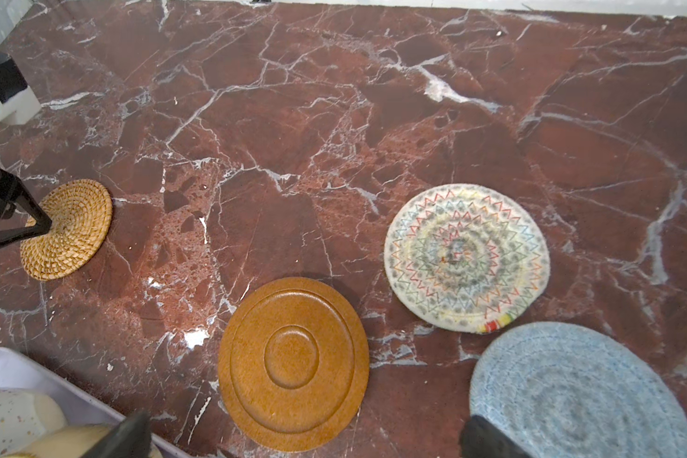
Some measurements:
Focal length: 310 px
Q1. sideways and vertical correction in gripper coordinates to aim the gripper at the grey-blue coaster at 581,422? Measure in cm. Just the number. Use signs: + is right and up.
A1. (15.8, -7.4)

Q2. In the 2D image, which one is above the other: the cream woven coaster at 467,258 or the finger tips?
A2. the cream woven coaster at 467,258

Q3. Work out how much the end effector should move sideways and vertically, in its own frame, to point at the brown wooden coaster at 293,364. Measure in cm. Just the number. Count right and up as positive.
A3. (-0.8, -8.1)

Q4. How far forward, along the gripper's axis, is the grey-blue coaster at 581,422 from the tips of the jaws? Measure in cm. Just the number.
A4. 5.7

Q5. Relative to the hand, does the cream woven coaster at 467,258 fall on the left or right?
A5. right

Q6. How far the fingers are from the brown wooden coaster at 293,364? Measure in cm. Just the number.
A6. 13.2

